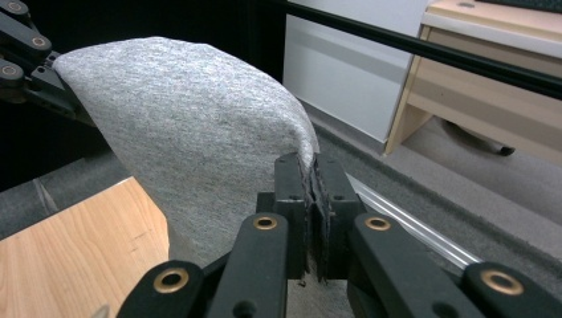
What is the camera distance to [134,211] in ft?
1.744

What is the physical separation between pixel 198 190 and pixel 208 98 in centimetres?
4.7

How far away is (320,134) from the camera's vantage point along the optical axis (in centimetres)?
167.1

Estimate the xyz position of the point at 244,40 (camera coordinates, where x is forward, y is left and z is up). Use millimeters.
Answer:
(1409, 176, 581)

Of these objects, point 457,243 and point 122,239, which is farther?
point 457,243

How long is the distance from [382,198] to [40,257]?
47.39 inches

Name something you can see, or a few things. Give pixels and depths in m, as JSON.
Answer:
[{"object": "knit", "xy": [207, 114], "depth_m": 0.109}]

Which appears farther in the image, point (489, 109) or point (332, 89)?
point (332, 89)

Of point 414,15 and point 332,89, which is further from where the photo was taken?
point 332,89

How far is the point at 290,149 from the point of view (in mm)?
109

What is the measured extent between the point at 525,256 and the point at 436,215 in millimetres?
328

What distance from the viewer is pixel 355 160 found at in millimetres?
1498

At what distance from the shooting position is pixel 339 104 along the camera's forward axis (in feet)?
5.233

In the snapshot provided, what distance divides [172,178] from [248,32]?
1.369 metres

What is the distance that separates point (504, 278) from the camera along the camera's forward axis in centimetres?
5.4

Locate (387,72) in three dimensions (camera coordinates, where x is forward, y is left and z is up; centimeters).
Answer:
(129.4, -48.3, 39.0)

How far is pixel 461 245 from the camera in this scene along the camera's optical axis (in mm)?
1131

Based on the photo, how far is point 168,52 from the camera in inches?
4.71
